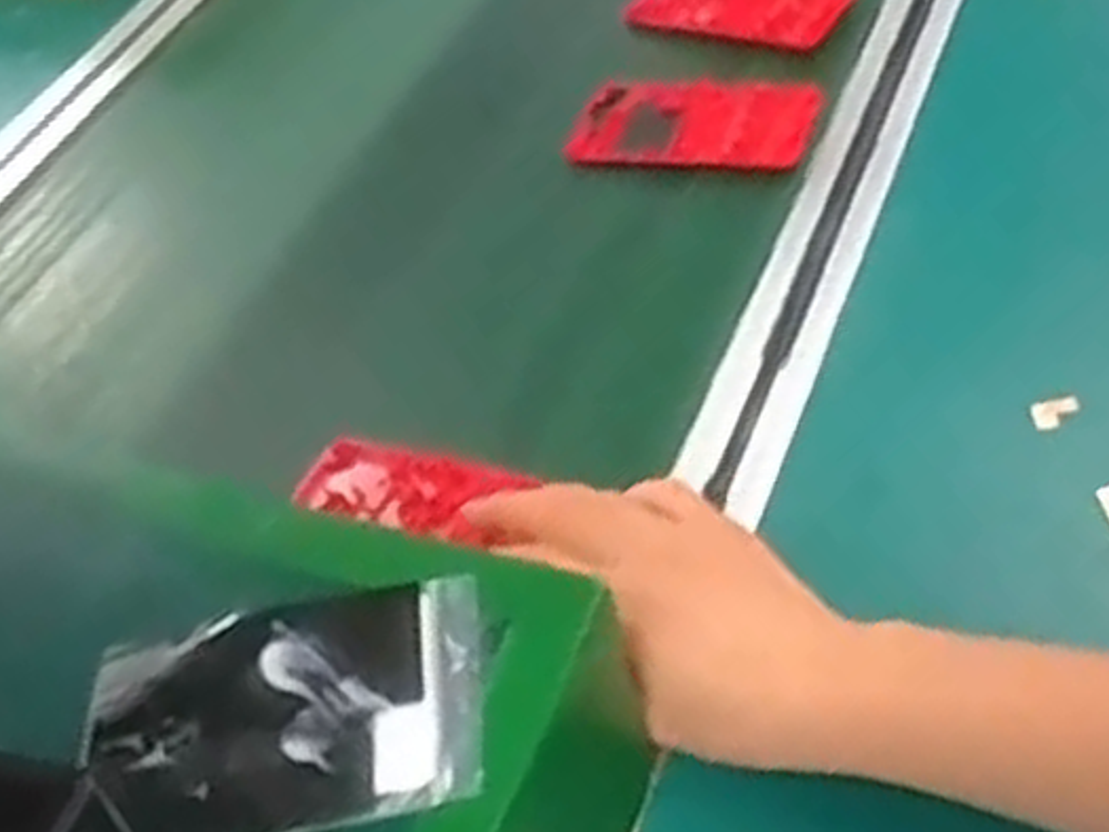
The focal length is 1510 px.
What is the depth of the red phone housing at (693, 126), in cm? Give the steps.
Edge pixels: (574, 122), (816, 128)
Actual size ≈ 12.3 cm
Apparent size = √((816 − 574)² + (128 − 122)²) = 242 px
Distance from the camera = focal length × actual size / apparent size = 1510 × 12.3 / 242 = 76.7 cm
